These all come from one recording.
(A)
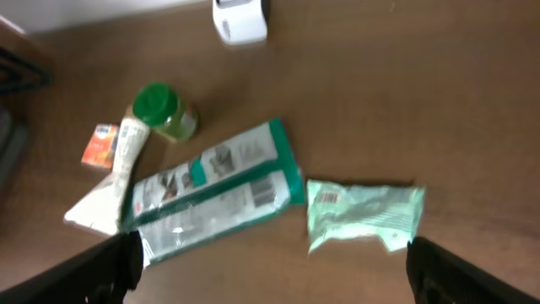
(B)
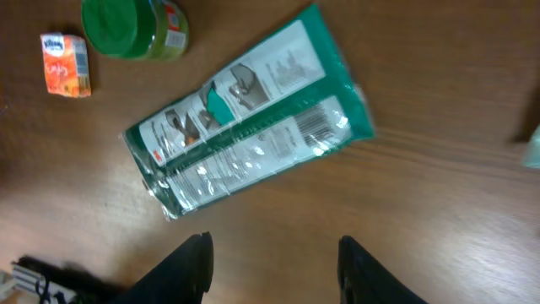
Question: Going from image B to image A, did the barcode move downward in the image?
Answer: yes

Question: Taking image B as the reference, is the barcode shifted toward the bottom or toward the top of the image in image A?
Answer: toward the bottom

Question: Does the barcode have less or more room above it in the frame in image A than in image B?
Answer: more

